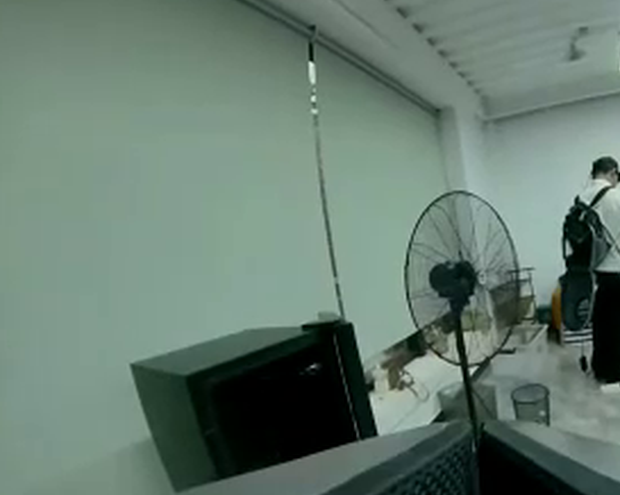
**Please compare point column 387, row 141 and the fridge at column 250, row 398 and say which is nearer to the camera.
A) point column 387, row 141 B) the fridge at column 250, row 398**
B

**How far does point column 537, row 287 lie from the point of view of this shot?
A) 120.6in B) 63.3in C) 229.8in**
A

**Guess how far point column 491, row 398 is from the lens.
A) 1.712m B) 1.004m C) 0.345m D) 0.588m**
A

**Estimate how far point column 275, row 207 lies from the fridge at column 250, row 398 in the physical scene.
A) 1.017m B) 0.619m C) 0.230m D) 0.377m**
A

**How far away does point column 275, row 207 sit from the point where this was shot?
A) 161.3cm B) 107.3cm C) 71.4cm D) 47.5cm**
A

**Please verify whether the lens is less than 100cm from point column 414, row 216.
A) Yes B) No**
B

